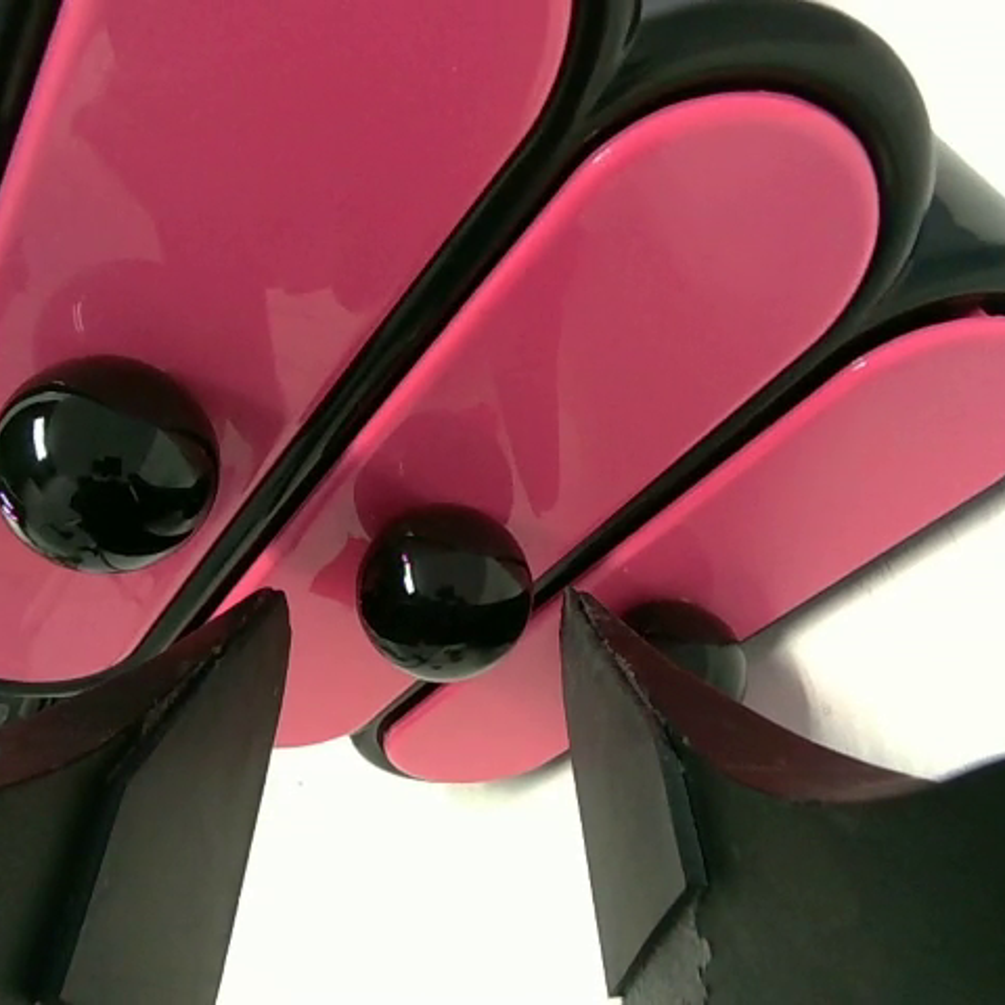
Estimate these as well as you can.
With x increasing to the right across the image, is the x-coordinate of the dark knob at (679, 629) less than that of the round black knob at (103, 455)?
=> No
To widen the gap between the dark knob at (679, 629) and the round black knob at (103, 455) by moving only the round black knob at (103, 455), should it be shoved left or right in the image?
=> Left
